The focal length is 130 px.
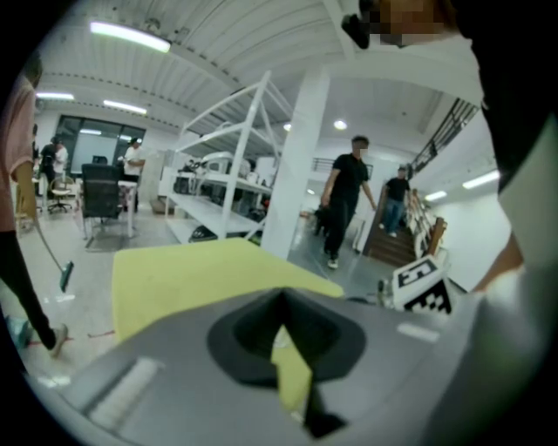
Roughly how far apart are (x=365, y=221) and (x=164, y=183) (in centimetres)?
627.8

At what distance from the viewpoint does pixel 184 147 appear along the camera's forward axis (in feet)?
5.085

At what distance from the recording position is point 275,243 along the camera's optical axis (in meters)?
1.268

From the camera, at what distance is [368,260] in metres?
2.283

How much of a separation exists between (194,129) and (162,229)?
6.318ft

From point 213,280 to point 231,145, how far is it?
59.72 inches

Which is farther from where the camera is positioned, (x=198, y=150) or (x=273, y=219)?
(x=198, y=150)

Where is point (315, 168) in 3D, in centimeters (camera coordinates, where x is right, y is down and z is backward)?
(189.7, -286.9, -650.2)

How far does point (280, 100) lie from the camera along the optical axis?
3.275 feet

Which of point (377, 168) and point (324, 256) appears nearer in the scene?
point (324, 256)

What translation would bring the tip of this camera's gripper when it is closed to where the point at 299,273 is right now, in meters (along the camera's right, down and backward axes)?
(0.081, 0.170, -0.438)

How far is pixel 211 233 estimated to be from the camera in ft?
5.025

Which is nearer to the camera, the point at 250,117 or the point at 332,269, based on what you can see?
the point at 250,117

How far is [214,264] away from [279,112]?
1.514 m

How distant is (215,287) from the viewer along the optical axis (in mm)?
343

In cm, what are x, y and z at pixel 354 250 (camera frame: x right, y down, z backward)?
(177.3, 65.2, -282.0)

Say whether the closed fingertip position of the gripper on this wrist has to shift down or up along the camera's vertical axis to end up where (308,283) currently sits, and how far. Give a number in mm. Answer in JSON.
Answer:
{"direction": "down", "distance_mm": 188}

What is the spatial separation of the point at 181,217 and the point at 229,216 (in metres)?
1.679

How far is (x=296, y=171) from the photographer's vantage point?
44.73 inches

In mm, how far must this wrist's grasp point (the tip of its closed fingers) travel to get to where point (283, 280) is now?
404

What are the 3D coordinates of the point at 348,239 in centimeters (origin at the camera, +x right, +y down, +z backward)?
(202.0, 47.7, -356.9)

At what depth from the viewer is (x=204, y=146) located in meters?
1.449

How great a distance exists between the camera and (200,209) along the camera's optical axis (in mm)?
1445

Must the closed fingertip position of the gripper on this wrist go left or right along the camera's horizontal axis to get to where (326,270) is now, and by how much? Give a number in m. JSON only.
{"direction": "right", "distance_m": 0.618}

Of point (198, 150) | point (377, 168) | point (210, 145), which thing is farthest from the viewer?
point (377, 168)

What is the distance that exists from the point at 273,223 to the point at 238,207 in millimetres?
3065

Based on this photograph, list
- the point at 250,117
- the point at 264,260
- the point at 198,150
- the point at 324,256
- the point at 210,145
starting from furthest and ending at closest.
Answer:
1. the point at 324,256
2. the point at 198,150
3. the point at 210,145
4. the point at 250,117
5. the point at 264,260
